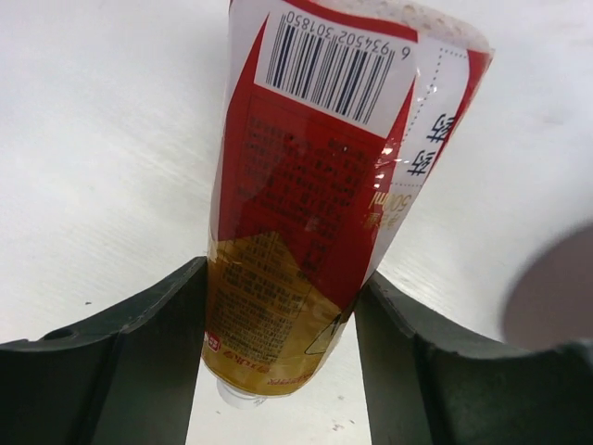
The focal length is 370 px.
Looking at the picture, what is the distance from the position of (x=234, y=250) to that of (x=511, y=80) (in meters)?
0.212

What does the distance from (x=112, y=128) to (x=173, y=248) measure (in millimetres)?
84

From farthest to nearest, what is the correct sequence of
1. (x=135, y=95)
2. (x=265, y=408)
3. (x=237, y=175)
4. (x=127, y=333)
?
(x=265, y=408) → (x=135, y=95) → (x=237, y=175) → (x=127, y=333)

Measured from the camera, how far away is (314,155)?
0.292ft

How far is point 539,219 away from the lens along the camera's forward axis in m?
0.269

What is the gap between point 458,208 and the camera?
0.842 ft

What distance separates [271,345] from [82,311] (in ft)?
0.676

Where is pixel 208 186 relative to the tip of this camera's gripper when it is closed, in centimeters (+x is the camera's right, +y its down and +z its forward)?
(-4.9, -4.2, 8.0)

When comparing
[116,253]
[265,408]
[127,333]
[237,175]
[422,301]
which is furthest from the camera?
[265,408]

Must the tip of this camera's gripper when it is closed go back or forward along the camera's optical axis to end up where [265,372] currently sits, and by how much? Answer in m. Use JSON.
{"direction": "back", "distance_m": 0.028}

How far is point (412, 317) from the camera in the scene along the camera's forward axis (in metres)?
0.087

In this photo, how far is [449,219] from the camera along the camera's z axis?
260 millimetres

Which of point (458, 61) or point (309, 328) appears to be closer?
point (458, 61)

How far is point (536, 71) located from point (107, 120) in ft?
0.843

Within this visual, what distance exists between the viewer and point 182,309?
3.60 inches

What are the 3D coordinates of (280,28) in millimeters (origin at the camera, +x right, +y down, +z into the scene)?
(-3, -44, 80)

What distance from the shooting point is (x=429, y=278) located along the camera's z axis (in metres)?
0.282

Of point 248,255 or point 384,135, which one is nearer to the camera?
point 384,135

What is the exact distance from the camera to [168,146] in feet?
0.707

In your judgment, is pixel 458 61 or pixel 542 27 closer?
pixel 458 61

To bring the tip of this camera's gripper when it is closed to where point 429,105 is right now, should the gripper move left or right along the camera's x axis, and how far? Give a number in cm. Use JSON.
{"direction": "right", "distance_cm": 3.5}

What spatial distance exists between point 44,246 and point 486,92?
297mm

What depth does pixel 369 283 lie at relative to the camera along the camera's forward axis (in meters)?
0.116

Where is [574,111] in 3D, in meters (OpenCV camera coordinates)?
(0.183, -0.075, 0.234)

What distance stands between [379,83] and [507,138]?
202mm

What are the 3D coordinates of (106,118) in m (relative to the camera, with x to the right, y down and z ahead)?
(-0.107, -0.061, 0.205)

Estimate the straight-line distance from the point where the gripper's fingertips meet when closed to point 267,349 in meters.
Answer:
0.040
